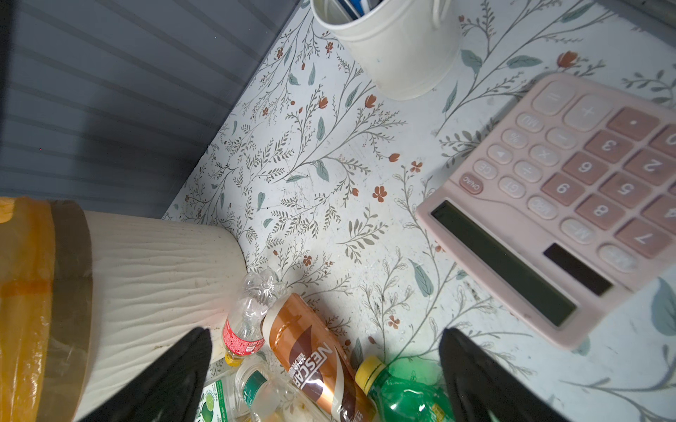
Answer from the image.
Q: After a horizontal mirror of the image, is the green bottle seen at x=407, y=400 found to the right or left of the pink calculator?
A: right
Q: To grab the green bottle seen at x=407, y=400 from the side while staying clear of the pink calculator, approach from its right or left side, camera's view?
A: left
Q: Which side of the photo, bottom or top, should a crop start from so that the green bottle seen at x=407, y=400 disappears before the pink calculator?
A: bottom
Q: If the photo is trimmed a little at a time from the bottom, which of the pink calculator or the green bottle seen at x=407, y=400 gets cut off first?
A: the green bottle
